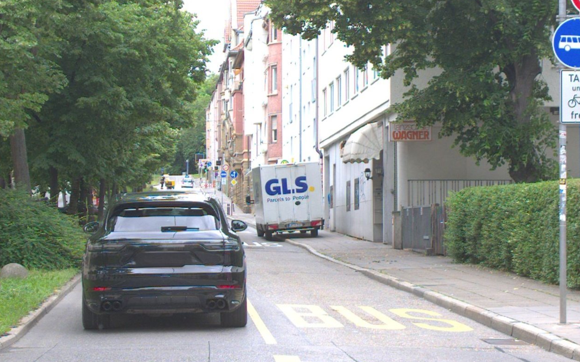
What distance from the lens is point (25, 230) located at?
30.1 m

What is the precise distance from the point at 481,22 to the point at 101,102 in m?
11.3

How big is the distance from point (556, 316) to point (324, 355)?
17.7 feet

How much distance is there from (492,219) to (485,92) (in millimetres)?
6660

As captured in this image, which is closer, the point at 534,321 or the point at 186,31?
the point at 534,321

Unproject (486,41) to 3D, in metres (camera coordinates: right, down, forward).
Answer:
(5.01, -3.54, 40.76)

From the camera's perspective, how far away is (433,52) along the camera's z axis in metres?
39.2

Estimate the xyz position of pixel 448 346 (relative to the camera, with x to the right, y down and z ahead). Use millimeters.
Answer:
(1788, 1854, 17950)

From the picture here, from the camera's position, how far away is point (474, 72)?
40.3 meters

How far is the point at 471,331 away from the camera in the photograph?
66.7 ft

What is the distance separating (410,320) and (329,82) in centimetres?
5395

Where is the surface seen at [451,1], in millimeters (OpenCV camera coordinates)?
(4436, -4887, 43873)

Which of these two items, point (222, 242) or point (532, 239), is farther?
point (532, 239)

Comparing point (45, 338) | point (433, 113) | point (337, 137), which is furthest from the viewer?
point (337, 137)

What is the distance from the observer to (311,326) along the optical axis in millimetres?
20271

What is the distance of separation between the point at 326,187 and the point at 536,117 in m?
19.1

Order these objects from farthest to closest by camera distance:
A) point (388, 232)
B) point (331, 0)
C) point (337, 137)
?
point (337, 137), point (388, 232), point (331, 0)

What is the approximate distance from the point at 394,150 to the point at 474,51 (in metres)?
9.02

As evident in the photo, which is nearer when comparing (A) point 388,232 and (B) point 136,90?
(B) point 136,90

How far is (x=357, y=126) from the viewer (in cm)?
5981

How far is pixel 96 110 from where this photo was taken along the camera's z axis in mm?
44225

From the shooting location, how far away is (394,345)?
17911 mm

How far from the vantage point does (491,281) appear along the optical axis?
97.5 feet
